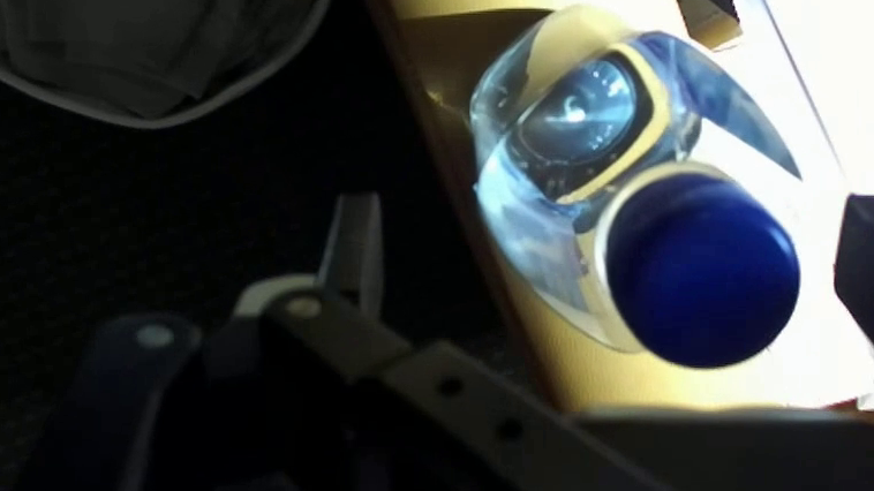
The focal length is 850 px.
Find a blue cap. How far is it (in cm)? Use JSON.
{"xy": [699, 249], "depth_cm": 13.0}
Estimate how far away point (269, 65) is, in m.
0.69
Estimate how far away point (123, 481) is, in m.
0.09
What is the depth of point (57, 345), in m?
0.86
